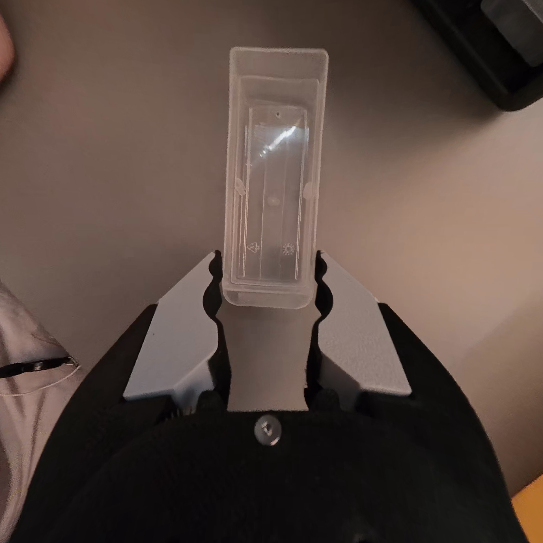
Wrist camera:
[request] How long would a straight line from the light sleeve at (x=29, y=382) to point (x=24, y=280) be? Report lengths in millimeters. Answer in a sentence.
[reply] The estimated distance from point (x=24, y=280) to the light sleeve at (x=29, y=382) is 123 mm.
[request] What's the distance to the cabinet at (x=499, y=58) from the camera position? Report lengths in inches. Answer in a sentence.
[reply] Seen from the camera, the cabinet at (x=499, y=58) lies at a depth of 5.7 in.
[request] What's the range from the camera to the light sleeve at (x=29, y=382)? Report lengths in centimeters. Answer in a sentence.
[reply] In camera coordinates, the light sleeve at (x=29, y=382) has a depth of 22.9 cm.
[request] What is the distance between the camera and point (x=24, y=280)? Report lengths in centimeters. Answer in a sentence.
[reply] Point (x=24, y=280) sits 18.2 cm from the camera.
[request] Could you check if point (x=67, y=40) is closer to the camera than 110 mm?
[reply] No
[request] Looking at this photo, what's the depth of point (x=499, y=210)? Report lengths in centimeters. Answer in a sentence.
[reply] In this image, the depth of point (x=499, y=210) is roughly 17.0 cm.
